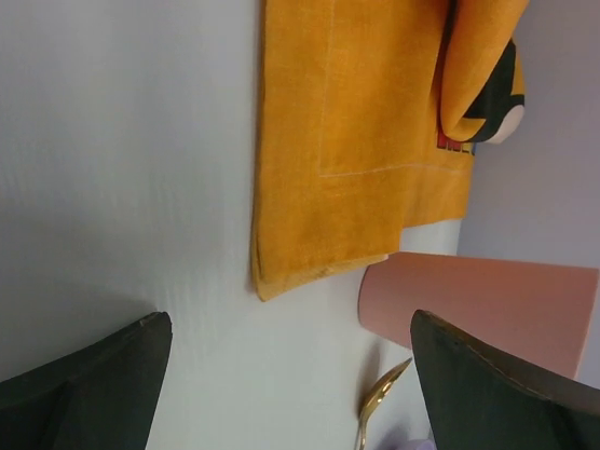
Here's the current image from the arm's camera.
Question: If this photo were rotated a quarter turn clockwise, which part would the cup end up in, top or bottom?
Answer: bottom

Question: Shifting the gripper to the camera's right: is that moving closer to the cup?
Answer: yes

